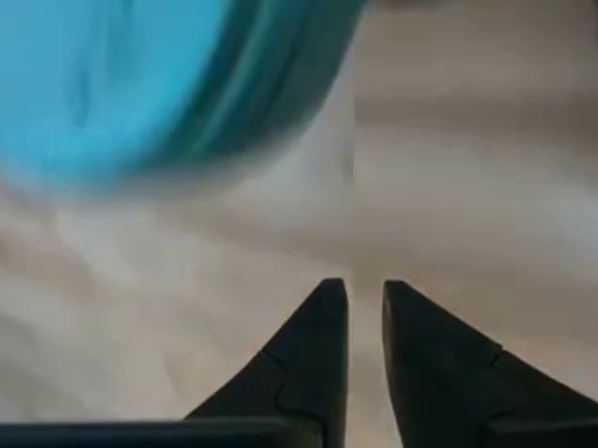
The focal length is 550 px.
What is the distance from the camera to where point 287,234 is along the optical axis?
0.955 feet

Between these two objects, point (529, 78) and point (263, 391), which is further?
point (529, 78)

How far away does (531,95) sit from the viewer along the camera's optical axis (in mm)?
201

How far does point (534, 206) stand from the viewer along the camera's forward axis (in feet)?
0.68

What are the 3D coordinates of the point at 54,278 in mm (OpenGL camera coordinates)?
(-200, -45, -461)

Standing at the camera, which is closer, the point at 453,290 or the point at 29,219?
the point at 453,290

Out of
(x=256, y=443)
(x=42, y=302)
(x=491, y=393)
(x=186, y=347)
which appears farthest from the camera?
(x=42, y=302)

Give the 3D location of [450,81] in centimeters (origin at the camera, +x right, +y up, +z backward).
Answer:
(6.2, 5.8, -21.9)

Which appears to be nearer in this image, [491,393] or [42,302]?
[491,393]

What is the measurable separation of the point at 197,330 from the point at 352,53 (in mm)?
203

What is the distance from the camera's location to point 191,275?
13.67 inches

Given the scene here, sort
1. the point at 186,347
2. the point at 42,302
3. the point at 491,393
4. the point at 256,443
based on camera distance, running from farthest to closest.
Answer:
the point at 42,302 → the point at 186,347 → the point at 491,393 → the point at 256,443

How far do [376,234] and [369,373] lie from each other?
0.238ft

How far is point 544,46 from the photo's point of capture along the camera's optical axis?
0.19 metres

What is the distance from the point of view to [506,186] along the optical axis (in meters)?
0.21

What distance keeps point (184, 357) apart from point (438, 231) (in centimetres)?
20.9

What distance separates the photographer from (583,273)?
202 mm

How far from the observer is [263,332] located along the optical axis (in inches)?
12.50

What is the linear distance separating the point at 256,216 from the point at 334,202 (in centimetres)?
5.3

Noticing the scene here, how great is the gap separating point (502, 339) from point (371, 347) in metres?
0.07

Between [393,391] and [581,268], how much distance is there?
0.14m

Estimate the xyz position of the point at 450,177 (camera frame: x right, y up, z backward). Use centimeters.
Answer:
(6.4, 1.9, -22.8)

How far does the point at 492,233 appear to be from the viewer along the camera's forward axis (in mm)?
221
